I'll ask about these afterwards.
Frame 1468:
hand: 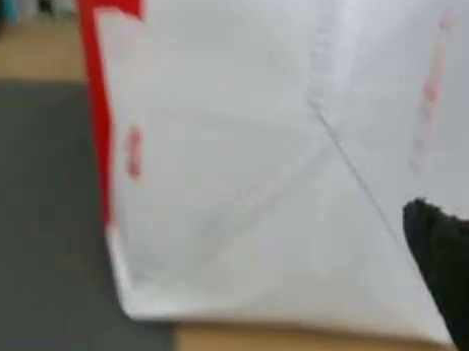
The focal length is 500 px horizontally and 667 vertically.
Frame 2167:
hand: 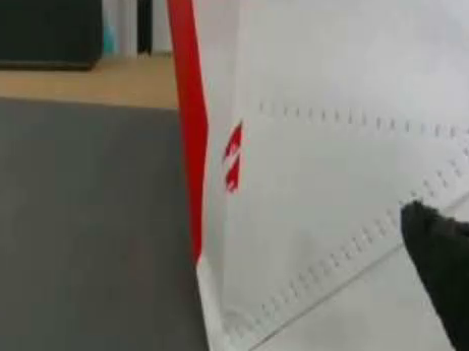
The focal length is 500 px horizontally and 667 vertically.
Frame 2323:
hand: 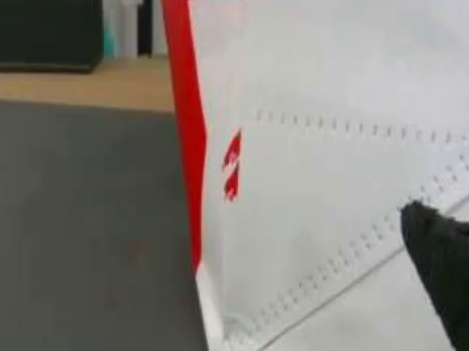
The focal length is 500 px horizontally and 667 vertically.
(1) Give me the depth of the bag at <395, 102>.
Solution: around 0.199 m
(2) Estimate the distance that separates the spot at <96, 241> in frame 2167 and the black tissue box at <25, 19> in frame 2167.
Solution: around 0.455 m
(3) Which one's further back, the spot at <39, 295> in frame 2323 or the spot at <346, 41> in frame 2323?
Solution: the spot at <39, 295> in frame 2323
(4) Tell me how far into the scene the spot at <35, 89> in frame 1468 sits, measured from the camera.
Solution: around 0.560 m
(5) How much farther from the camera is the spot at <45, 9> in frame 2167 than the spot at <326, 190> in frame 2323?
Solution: 0.471 m
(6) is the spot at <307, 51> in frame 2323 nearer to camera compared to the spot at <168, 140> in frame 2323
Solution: yes
